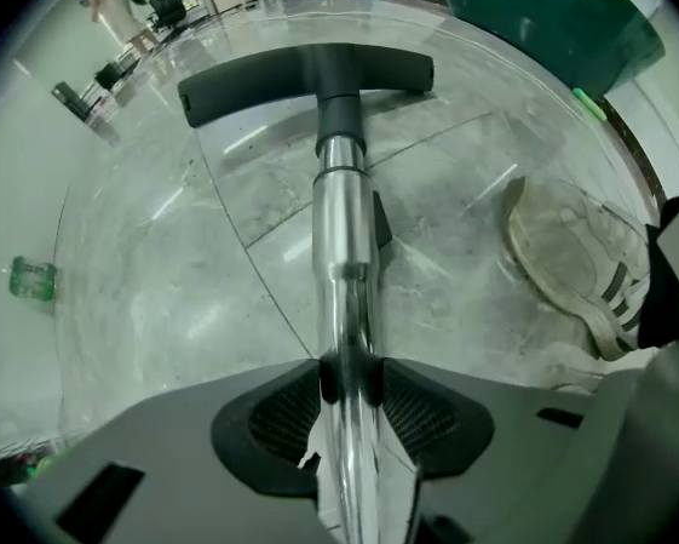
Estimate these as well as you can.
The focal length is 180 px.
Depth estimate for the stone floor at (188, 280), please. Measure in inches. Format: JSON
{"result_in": 5.5}
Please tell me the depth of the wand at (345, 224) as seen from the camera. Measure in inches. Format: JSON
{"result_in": 4.2}
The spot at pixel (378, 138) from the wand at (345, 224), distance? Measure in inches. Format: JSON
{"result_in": 4.4}
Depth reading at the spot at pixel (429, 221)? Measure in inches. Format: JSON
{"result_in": 5.1}
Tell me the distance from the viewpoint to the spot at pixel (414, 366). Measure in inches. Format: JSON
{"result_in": 3.3}
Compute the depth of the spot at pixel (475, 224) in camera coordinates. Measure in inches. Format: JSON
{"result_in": 5.0}
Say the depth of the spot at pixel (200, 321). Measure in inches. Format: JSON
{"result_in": 5.2}
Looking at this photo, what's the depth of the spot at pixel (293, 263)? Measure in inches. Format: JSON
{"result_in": 5.3}
